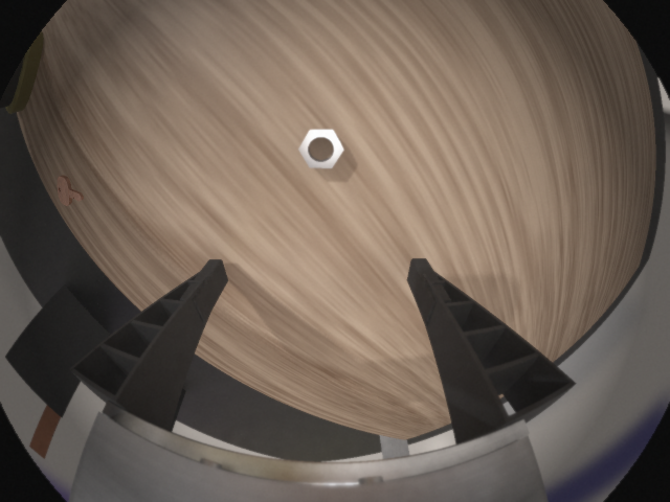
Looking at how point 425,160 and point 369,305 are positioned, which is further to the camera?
point 369,305

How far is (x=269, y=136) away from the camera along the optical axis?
9.0 cm

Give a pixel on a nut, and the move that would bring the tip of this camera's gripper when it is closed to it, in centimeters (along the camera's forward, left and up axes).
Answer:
(310,159), offset (-2.8, 0.0, 4.8)

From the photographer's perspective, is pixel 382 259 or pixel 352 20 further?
pixel 382 259

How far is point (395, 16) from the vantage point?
0.061 meters

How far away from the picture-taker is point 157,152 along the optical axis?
87mm

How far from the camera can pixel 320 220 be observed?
11.1 cm

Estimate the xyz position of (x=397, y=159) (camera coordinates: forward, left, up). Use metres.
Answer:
(0.097, -0.029, 0.042)

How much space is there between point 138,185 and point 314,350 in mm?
165

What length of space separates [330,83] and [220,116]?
0.052m

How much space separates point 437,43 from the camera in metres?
0.067

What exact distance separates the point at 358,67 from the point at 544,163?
0.414 ft

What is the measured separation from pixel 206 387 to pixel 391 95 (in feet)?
7.698

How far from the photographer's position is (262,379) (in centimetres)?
18.5

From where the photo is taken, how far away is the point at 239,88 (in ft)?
0.255

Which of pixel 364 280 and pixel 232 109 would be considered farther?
pixel 364 280

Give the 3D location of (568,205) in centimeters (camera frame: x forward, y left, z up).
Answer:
(10.6, -17.9, 3.5)

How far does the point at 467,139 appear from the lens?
9.1cm
